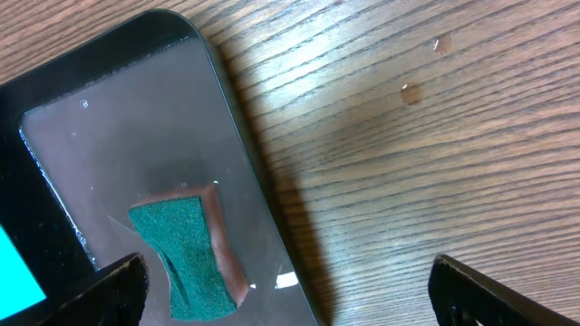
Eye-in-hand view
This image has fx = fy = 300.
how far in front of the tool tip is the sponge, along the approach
It's 8.6 centimeters.
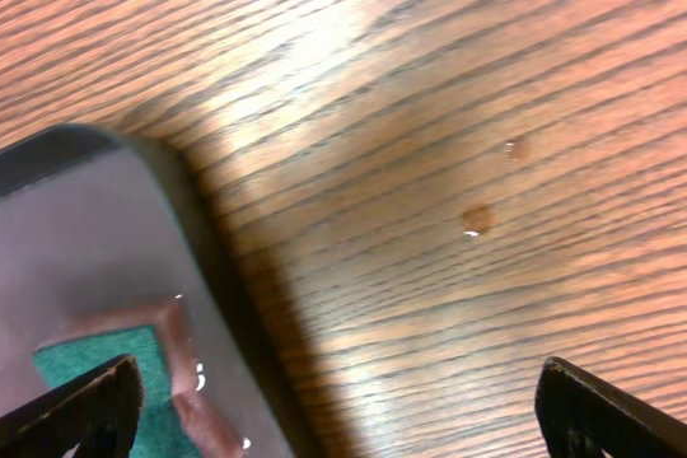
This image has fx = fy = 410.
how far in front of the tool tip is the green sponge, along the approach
It's 5.1 centimeters.
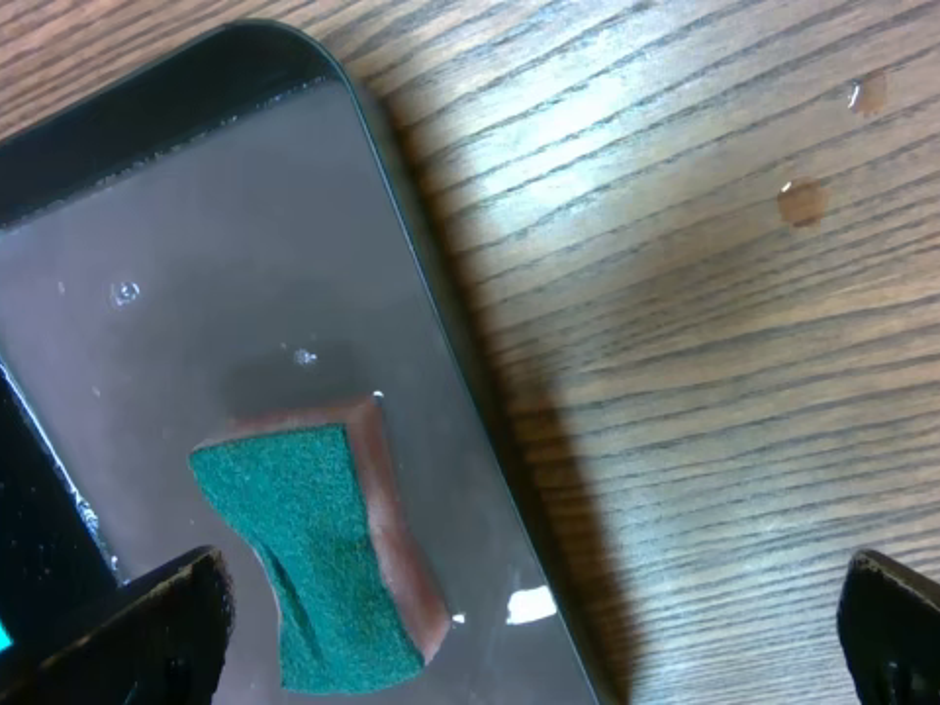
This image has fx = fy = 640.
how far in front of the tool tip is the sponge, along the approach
It's 8.5 centimeters.
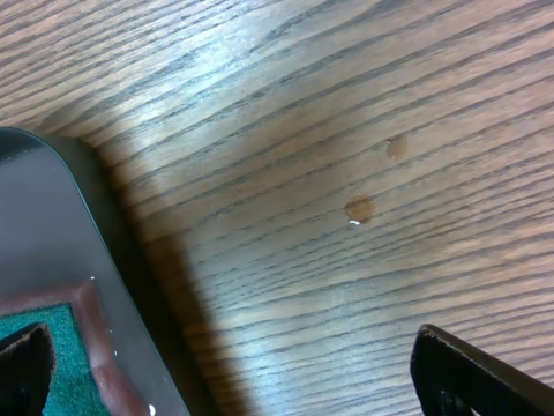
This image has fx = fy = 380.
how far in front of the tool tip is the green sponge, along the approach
It's 4.8 centimeters.
